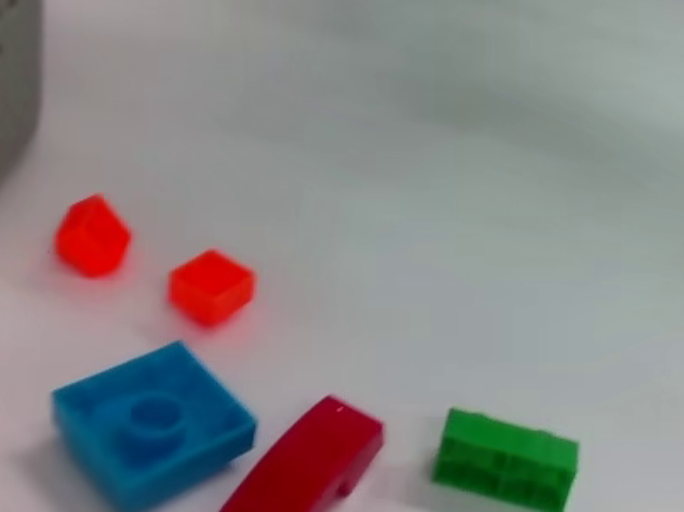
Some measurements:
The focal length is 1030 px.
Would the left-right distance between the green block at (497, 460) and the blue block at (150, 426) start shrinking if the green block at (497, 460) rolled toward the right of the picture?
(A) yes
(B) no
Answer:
B
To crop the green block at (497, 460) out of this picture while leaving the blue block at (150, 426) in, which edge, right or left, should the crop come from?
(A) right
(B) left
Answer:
A
